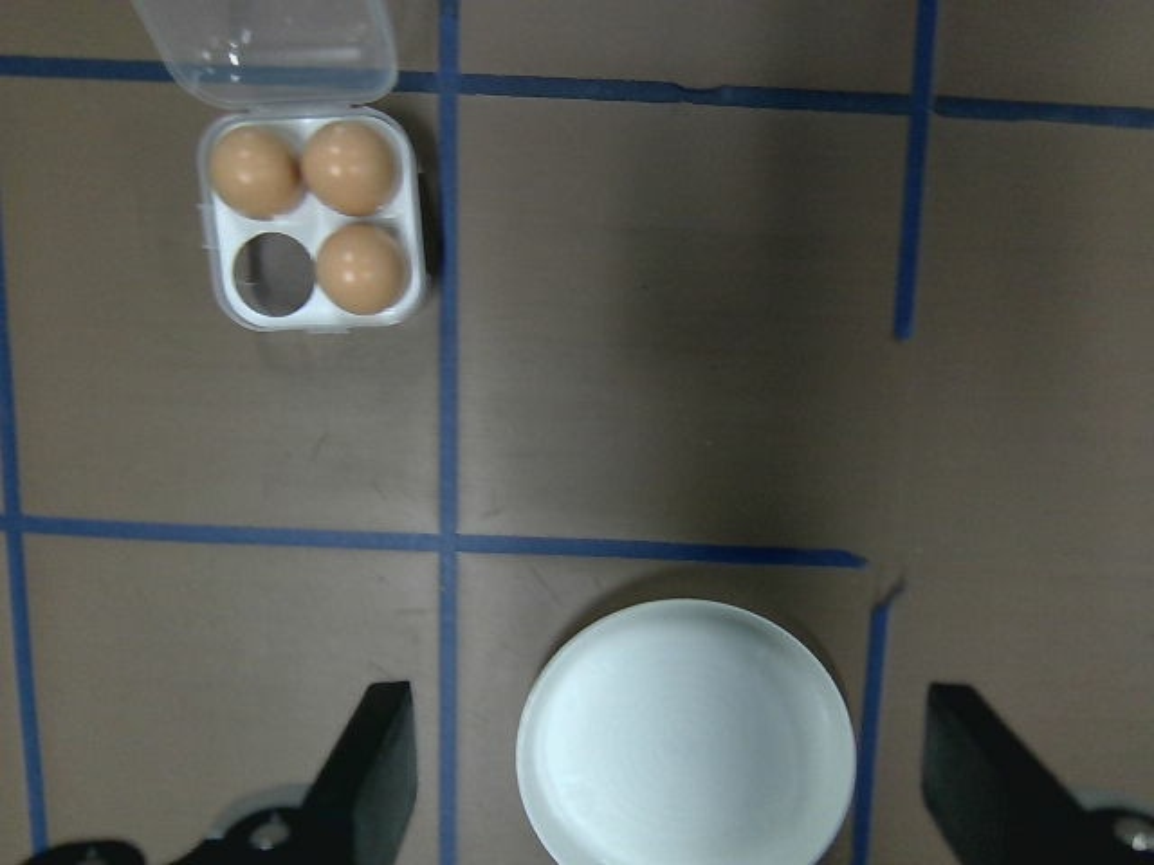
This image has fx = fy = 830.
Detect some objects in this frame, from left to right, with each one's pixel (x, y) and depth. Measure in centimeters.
- brown egg: [253, 170]; 37.1 cm
- clear plastic egg carton: [264, 276]; 42.8 cm
- brown egg: [350, 166]; 37.1 cm
- brown egg: [361, 267]; 37.9 cm
- white plate: [664, 732]; 46.7 cm

